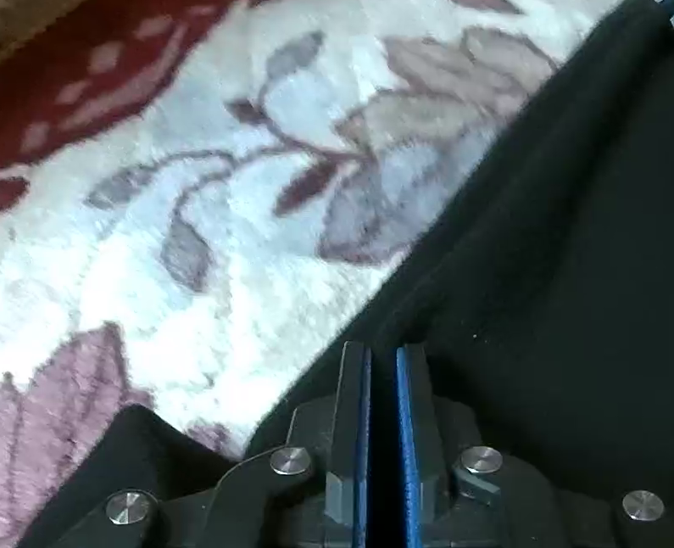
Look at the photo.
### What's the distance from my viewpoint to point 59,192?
19.9 centimeters

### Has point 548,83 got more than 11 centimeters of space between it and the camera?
Yes

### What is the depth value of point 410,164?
18.1 centimeters

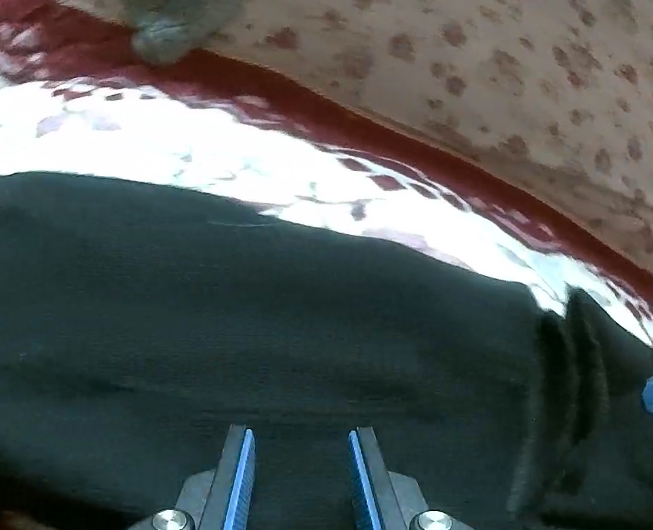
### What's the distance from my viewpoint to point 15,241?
13.2 centimeters

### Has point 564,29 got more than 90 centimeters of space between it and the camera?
No

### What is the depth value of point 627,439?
17.1 centimeters

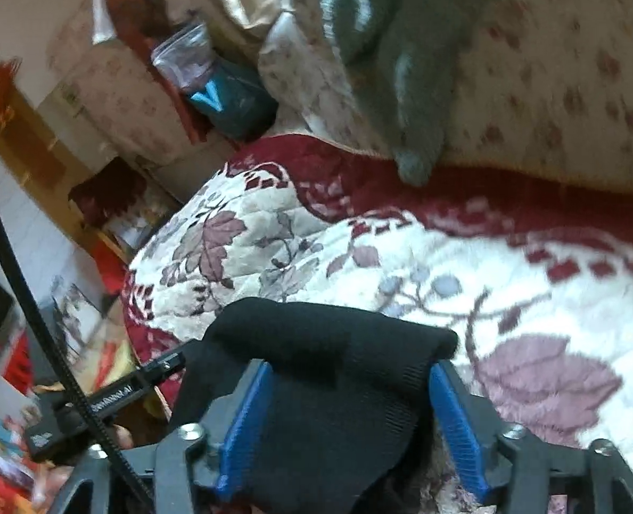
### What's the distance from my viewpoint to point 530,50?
24.7 centimeters

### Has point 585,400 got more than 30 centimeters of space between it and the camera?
No

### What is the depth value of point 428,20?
30.8 centimeters

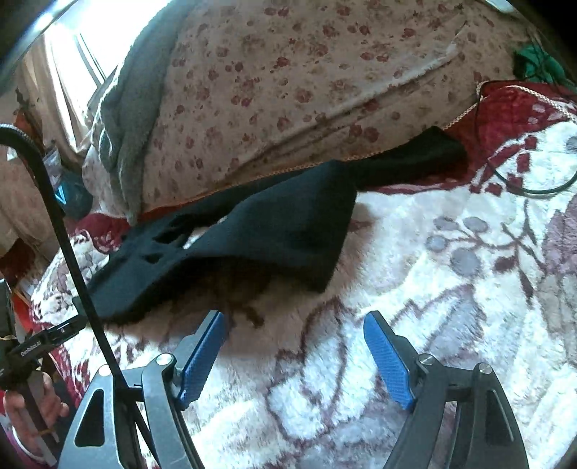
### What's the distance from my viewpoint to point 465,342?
9.1 centimeters

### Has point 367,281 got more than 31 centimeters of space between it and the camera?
No

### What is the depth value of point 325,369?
11.5 centimeters

